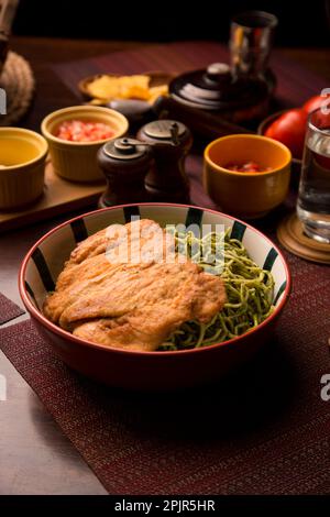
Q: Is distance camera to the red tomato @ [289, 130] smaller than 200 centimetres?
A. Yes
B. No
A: A
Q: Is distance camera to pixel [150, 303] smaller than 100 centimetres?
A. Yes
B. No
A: A
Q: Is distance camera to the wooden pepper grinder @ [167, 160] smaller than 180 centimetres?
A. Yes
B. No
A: A
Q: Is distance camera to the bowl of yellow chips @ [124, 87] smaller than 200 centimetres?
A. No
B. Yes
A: B
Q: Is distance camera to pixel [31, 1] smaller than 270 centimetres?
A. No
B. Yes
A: B
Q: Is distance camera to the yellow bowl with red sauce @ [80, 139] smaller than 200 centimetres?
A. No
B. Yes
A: B
